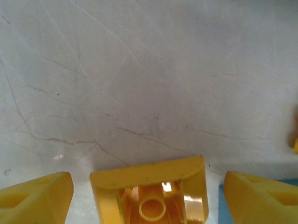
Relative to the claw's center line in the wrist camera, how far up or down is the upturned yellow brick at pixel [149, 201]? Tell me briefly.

Offset is 7 millimeters down.

